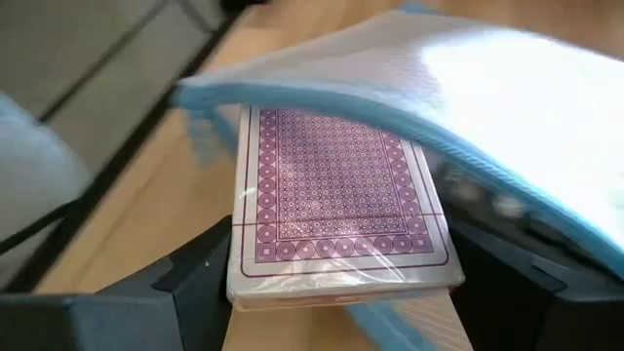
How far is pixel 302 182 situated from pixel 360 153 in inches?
0.89

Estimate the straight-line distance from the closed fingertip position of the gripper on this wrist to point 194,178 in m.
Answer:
0.12

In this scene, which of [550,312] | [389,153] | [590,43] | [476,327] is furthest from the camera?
[590,43]

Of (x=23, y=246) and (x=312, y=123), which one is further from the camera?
(x=23, y=246)

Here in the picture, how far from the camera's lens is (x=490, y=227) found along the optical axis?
15.3 centimetres

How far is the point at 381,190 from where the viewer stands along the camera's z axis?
98 mm

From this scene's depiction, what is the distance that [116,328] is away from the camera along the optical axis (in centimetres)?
4.4

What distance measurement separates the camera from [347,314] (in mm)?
141

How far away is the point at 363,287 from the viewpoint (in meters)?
0.08

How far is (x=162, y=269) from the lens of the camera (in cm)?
6.7

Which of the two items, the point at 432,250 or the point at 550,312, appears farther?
the point at 432,250

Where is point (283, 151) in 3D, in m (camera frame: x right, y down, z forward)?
(-0.009, -0.009, 0.107)

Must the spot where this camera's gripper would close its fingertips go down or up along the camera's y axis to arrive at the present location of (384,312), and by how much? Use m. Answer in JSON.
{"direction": "down", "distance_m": 0.041}

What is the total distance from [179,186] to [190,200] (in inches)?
0.54

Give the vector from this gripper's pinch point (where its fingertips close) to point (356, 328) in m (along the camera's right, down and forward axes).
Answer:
(0.009, 0.048, 0.029)

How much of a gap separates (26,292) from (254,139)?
15.8 centimetres

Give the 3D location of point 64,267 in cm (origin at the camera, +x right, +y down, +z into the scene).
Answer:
(-13.4, 4.9, 17.0)

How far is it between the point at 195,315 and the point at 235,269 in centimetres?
1.5

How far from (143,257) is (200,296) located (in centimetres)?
11.9

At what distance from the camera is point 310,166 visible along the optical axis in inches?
4.08

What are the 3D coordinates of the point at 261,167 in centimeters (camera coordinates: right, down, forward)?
(-1.6, -0.3, 10.2)

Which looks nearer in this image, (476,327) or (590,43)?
(476,327)

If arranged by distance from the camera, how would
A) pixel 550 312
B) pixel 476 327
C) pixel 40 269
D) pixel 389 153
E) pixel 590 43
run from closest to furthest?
pixel 550 312, pixel 476 327, pixel 389 153, pixel 40 269, pixel 590 43

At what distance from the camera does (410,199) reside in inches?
3.74

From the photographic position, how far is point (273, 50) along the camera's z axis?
10.55 inches

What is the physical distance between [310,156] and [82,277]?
0.15 meters

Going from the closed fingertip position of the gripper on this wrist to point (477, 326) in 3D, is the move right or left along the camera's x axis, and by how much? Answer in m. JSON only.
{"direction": "right", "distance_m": 0.033}
